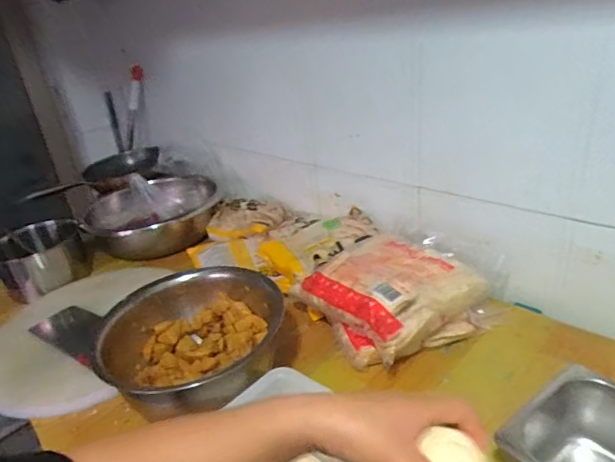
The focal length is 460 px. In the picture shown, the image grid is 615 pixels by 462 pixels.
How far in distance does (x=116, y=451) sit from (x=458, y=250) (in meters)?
0.707

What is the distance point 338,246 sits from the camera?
3.230 ft

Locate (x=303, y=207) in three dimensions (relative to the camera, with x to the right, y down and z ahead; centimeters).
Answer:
(-1.1, -6.6, 130.7)

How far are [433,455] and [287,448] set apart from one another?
10.4 cm

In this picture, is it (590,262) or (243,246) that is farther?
(243,246)

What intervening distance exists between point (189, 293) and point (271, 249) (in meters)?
0.237

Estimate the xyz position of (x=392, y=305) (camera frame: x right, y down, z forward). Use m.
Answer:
(0.135, 0.118, 0.726)

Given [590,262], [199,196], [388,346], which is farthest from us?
[199,196]

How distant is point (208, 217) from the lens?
3.930ft

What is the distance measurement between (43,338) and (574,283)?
102.8cm

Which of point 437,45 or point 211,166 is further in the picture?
point 211,166

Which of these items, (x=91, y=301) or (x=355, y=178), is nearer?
(x=91, y=301)

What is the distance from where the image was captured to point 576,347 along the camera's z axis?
74.2 centimetres

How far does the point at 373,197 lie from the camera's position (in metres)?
1.126

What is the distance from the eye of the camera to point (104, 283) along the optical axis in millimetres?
1032

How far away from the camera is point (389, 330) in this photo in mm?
699

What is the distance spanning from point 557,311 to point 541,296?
3.6 cm

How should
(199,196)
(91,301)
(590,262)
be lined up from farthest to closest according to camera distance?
(199,196), (91,301), (590,262)

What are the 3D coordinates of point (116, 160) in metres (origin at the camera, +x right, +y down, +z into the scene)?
(-0.721, -0.267, 1.728)

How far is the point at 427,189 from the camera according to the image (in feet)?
3.214

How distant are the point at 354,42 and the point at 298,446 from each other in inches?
33.91

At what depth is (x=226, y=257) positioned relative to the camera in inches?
42.80

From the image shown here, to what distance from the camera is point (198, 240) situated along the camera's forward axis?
1270 mm
